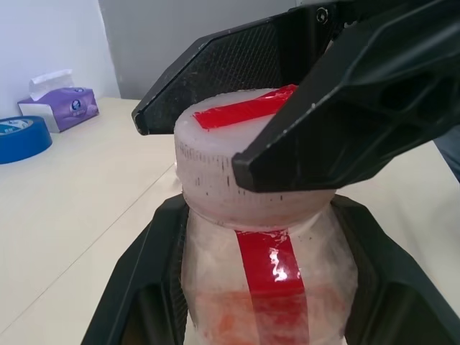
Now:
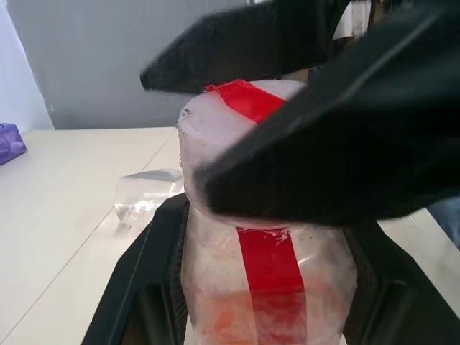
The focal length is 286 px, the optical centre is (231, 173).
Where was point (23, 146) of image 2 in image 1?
[96, 109]
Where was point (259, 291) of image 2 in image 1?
moved
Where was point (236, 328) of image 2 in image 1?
moved
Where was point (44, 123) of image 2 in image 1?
[113, 91]
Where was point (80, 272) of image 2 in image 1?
[141, 213]
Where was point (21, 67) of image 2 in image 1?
[99, 40]
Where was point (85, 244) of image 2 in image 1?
[147, 193]
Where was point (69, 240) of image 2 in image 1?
[133, 188]
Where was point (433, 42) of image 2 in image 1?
moved
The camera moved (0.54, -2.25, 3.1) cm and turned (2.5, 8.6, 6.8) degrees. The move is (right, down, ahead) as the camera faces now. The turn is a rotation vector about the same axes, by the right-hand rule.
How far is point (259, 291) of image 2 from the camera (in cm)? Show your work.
In image 1: it moved, so can't triangulate
Depth ≈ 6.0 cm
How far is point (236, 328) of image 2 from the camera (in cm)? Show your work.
In image 1: it moved, so can't triangulate
Depth ≈ 6.6 cm
